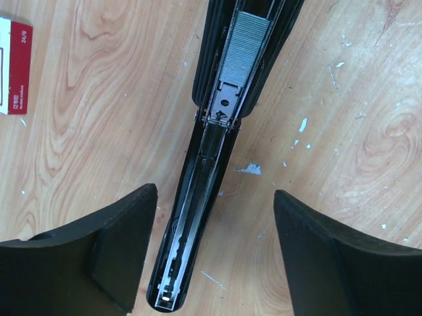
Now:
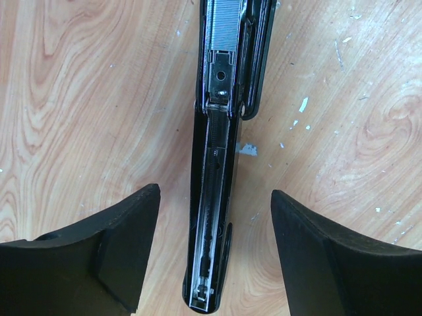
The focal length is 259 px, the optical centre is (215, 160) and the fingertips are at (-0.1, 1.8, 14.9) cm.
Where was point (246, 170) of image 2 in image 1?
[252, 189]
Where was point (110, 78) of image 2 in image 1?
[124, 105]
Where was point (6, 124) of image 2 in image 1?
[31, 150]
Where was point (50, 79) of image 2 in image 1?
[71, 108]
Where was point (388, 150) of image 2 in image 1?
[388, 166]
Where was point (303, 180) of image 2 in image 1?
[307, 197]
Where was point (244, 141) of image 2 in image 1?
[248, 160]
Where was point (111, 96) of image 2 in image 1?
[125, 121]
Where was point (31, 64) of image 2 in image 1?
[55, 95]
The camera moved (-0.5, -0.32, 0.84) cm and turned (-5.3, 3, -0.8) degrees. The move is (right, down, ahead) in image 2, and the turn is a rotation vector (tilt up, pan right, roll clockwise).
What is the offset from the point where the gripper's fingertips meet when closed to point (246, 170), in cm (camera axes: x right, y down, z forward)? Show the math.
Same point in image 1: (252, 189)
Lens distortion: small
Without the rotation = (252, 189) rotated by (5.3, -3, 0.8) degrees = (238, 165)
Parallax in x = 238 - 246 = -8 px, too small to triangulate
Depth by eye ≈ 16.6 cm
Right of the camera = (x - centre x) × depth / focal length = (246 - 215) × 16.6 / 259 = 2.0 cm
Down from the camera = (y - centre y) × depth / focal length = (170 - 160) × 16.6 / 259 = 0.6 cm
Offset = (right, down, depth) - fingertips = (2.0, 0.6, 16.6) - (-0.1, 1.8, 14.9) = (2.1, -1.2, 1.7) cm
Between the fingers? no
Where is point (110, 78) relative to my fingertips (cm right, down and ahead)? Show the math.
Same point in image 1: (124, 105)
Lens distortion: small
Without the rotation = (124, 105) rotated by (5.3, -3, 0.8) degrees = (107, 77)
Parallax in x = 107 - 110 = -3 px, too small to triangulate
Depth by eye ≈ 16.7 cm
Right of the camera = (x - centre x) × depth / focal length = (110 - 215) × 16.7 / 259 = -6.8 cm
Down from the camera = (y - centre y) × depth / focal length = (78 - 160) × 16.7 / 259 = -5.3 cm
Offset = (right, down, depth) - fingertips = (-6.8, -5.3, 16.7) - (-0.1, 1.8, 14.9) = (-6.7, -7.1, 1.8) cm
Between the fingers? no
